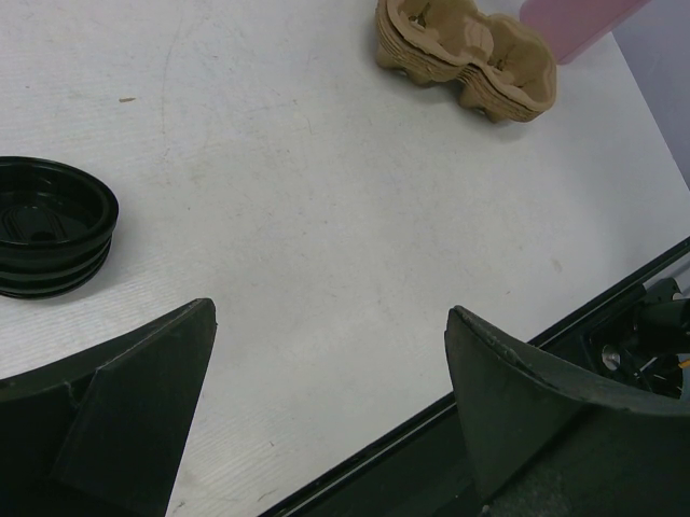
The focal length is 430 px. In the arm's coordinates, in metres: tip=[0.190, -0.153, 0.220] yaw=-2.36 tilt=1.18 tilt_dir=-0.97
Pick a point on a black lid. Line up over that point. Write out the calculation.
Black lid: at (58, 212)
Where the gripper would land: (234, 346)
Error right in the picture ≈ -0.128 m
Error up in the picture ≈ 0.082 m
Picture right, in the arm's axes = (cos(yaw), sin(yaw)) = (cos(-2.36), sin(-2.36)) = (-0.710, -0.704)
Picture up, in the arm's axes = (-sin(yaw), cos(yaw)) = (0.704, -0.710)
Move = error right * picture right + error up * picture up = -0.128 * (-0.710, -0.704) + 0.082 * (0.704, -0.710) = (0.149, 0.032) m
New position = tip + move = (0.190, -0.153) + (0.149, 0.032) = (0.339, -0.121) m
Distance to move = sqrt(0.149^2 + 0.032^2) = 0.152 m
Already lined up (within 0.02 m)? 0.152 >= 0.02, so no
